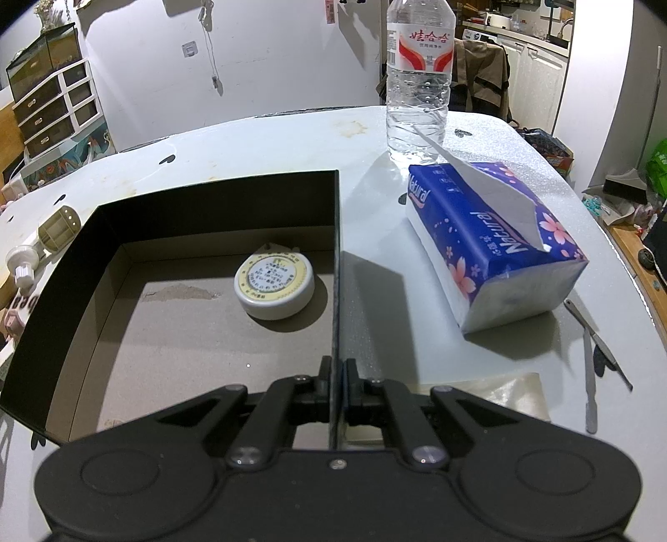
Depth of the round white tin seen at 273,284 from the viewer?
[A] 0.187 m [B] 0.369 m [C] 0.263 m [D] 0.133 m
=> [A] 0.187 m
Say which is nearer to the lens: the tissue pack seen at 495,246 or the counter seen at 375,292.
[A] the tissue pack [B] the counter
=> [A] the tissue pack
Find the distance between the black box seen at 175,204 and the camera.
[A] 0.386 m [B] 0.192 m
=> [B] 0.192 m
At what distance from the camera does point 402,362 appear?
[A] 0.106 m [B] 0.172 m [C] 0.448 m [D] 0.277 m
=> [B] 0.172 m
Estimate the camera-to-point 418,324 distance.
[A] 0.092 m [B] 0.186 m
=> [B] 0.186 m
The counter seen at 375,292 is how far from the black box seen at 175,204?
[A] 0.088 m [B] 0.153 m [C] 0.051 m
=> [B] 0.153 m
